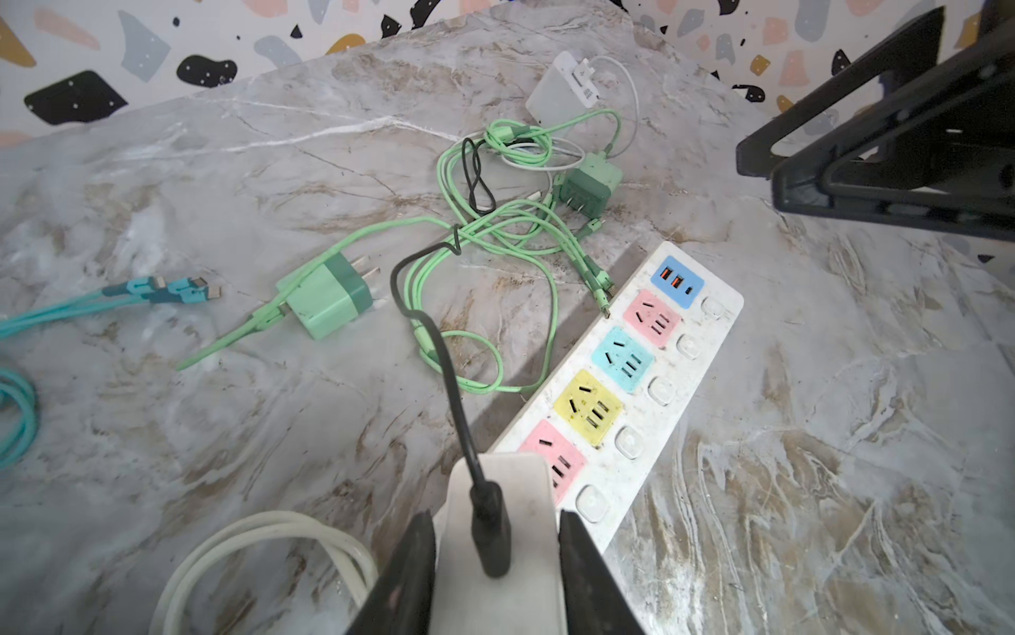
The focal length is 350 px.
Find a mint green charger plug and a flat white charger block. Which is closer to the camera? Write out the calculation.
Mint green charger plug: at (324, 302), depth ≈ 22.5 cm
Flat white charger block: at (560, 93), depth ≈ 33.0 cm
Comparison: 22.5 < 33.0
Answer: mint green charger plug
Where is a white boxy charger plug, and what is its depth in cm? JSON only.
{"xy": [527, 484], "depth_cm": 10.5}
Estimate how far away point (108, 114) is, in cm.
31.2
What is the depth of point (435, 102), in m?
0.367
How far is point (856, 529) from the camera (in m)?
0.248
